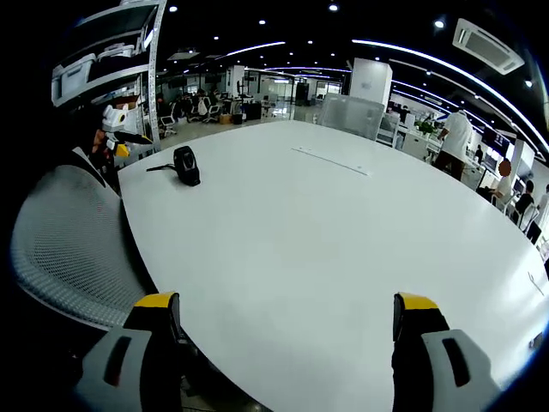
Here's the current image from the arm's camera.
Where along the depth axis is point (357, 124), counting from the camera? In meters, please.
Looks like 1.089 m.
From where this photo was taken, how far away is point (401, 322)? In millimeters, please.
Roughly 66 mm.
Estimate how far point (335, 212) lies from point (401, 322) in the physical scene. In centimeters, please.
About 31.5 cm.
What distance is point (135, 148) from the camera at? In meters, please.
0.888 m from the camera.
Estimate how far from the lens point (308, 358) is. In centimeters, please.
The camera is 15.2 cm from point (308, 358).
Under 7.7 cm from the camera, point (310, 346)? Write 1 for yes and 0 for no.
0
